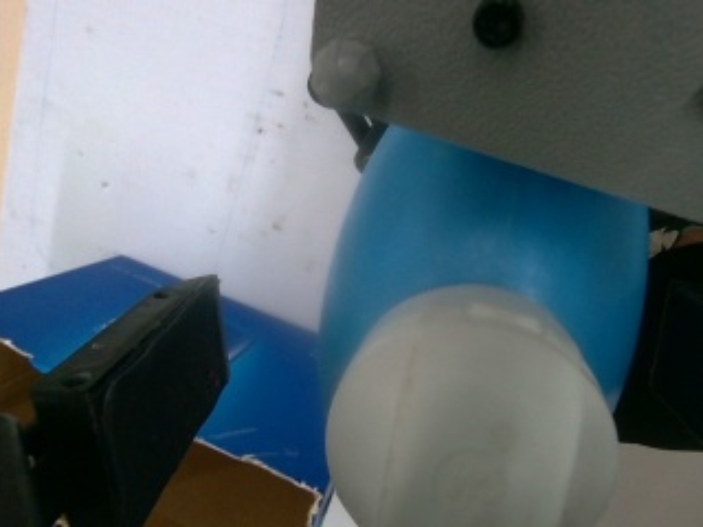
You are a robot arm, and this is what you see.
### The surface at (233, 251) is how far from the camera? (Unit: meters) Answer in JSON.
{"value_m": 0.410}

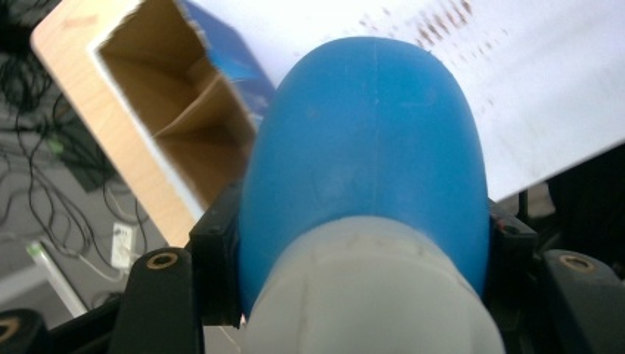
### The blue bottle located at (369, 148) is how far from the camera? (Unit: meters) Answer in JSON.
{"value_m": 0.072}

